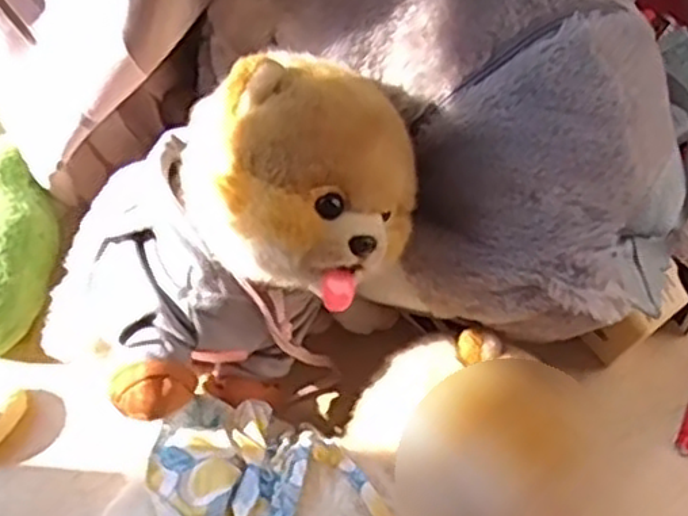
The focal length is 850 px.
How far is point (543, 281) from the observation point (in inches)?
19.29

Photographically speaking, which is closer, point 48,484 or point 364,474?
point 364,474

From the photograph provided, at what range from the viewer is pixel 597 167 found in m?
0.467

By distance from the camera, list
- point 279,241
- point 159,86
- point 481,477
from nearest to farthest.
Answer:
point 279,241 → point 481,477 → point 159,86

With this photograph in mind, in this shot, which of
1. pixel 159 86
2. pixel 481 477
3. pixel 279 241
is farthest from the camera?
pixel 159 86

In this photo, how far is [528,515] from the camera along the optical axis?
1.699 feet

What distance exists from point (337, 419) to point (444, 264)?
0.178 m

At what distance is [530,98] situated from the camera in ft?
1.535

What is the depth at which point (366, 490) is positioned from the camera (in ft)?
1.650

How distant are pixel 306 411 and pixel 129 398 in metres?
0.157

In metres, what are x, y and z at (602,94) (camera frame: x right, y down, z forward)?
(0.145, -0.092, 0.460)

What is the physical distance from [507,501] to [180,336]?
0.218 meters

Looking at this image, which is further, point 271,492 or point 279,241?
point 271,492

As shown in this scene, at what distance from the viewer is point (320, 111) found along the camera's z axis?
45.3 centimetres

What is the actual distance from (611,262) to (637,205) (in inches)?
1.45

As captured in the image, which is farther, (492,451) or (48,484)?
(48,484)

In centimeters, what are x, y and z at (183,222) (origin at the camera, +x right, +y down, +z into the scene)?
(-9.0, -2.0, 50.2)

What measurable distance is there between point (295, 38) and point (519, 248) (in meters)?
0.192

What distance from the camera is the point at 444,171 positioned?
1.643 ft

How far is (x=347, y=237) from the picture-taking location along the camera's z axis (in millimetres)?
458

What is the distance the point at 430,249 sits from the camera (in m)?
0.512

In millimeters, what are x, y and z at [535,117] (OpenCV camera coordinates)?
(108, -80, 468)

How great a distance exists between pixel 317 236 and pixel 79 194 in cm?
30.5
